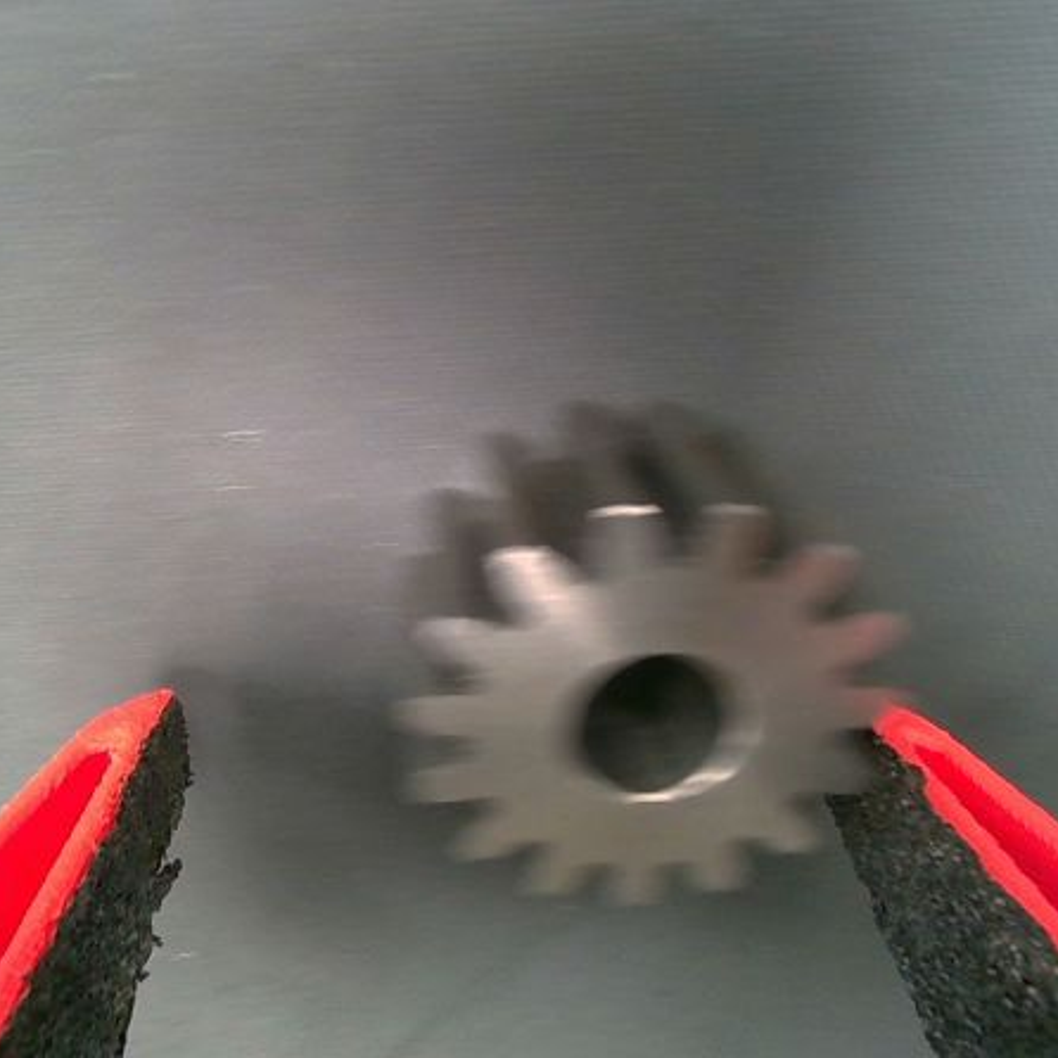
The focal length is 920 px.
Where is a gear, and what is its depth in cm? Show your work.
Pixel: (644, 689)
Edge pixels: (411, 698), (883, 708)
Span in pixels = sqrt((883 - 411)**2 + (708 - 698)**2) = 472 px
True span ~ 4.1 cm
Depth = focal length * true span / span in pixels = 920 * 4.1 / 472 = 8.0 cm
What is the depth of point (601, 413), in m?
0.092
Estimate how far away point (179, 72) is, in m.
0.078
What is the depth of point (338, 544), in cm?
9.7
